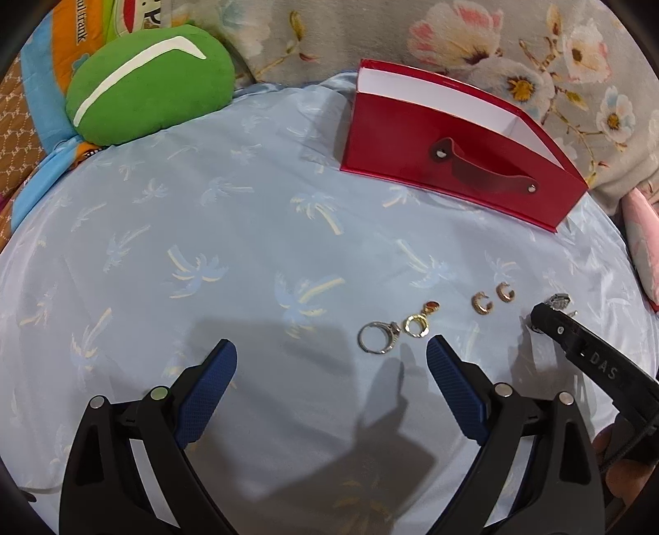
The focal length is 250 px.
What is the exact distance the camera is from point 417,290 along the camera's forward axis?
16.5cm

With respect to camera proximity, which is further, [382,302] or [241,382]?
[382,302]

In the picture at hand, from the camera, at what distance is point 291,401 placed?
0.11 metres

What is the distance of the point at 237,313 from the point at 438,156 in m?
0.23

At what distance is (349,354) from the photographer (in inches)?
5.15

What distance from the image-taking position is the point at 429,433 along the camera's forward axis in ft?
0.34

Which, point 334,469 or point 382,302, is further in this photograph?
point 382,302

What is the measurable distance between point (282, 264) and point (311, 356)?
6.6 centimetres

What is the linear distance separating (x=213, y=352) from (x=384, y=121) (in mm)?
229

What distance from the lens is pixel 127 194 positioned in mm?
198

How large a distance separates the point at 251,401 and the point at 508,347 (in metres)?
0.17

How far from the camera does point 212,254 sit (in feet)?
0.54

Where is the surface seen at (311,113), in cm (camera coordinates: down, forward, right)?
(-24.3, 34.9, -2.8)

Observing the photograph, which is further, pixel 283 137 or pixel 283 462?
pixel 283 137

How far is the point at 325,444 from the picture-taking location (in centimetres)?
9.8

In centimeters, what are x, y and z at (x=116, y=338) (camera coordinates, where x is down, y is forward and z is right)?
(4.4, 11.1, -13.1)

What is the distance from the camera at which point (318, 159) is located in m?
0.27
